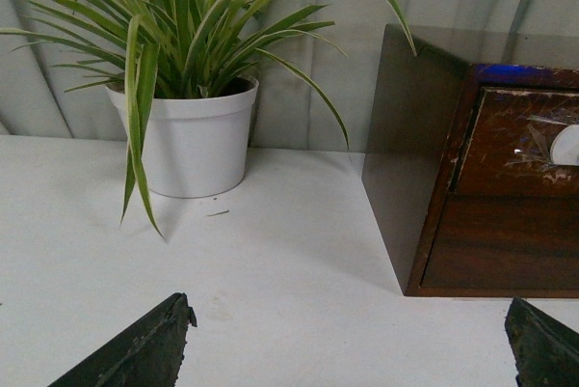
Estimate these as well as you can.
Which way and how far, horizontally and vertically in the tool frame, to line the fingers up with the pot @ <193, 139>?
It's 14.2 cm to the left and 5.7 cm down.
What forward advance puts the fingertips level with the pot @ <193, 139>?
Approx. 35.9 cm.
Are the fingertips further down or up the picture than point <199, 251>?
In the picture, the fingertips appear further down.
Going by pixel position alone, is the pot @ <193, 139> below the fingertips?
No.
